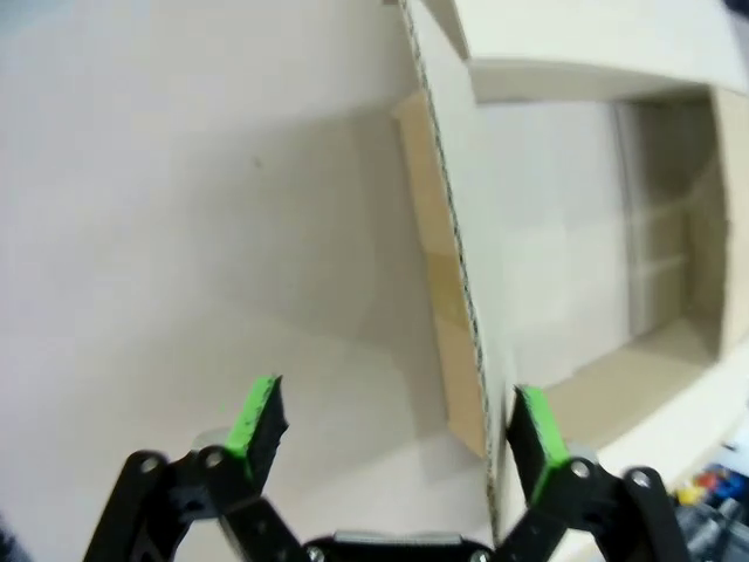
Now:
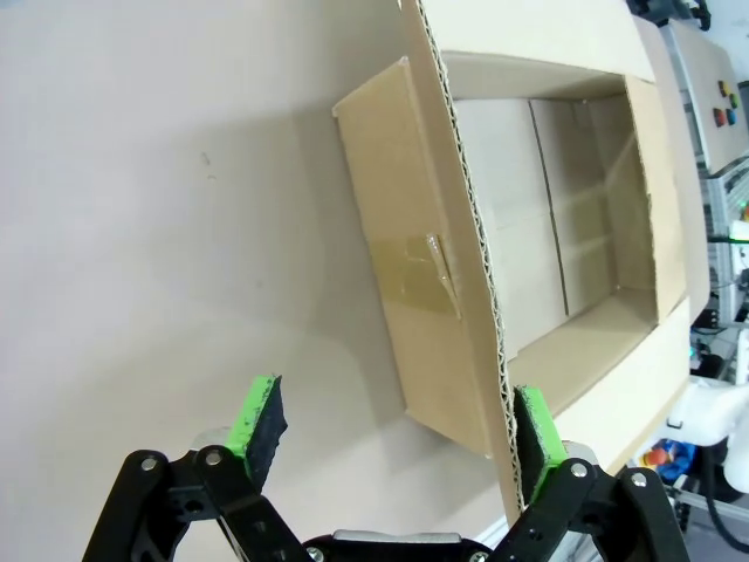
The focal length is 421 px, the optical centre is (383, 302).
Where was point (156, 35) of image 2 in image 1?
[205, 30]
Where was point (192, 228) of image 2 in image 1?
[241, 233]
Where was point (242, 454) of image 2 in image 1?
on the gripper
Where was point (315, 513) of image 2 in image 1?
[344, 518]
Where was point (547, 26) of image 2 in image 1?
[627, 27]
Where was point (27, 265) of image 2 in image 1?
[78, 263]
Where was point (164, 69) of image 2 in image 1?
[214, 67]
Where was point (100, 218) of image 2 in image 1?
[149, 220]
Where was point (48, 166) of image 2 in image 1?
[98, 168]
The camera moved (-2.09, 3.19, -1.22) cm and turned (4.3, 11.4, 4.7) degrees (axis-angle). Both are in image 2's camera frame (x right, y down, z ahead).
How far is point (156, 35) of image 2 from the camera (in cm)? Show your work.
In image 1: (205, 30)
Lens distortion: too large to triangulate
Depth by eye ≈ 23.3 cm
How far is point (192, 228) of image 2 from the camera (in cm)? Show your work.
In image 1: (241, 233)
Lens distortion: too large to triangulate
Depth by eye ≈ 25.5 cm
